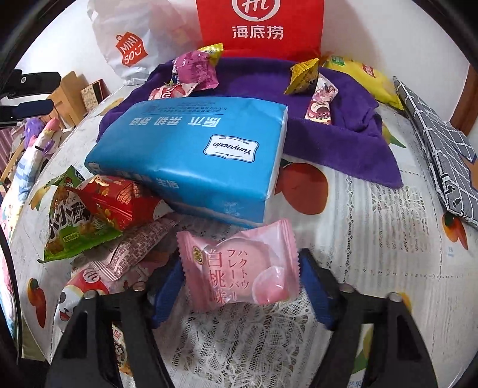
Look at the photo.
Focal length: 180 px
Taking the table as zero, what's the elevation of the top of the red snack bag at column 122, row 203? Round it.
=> 6 cm
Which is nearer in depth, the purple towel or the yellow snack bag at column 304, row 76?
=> The purple towel
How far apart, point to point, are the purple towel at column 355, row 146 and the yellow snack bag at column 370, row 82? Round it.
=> 24 cm
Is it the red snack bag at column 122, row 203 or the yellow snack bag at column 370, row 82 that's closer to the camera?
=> The red snack bag
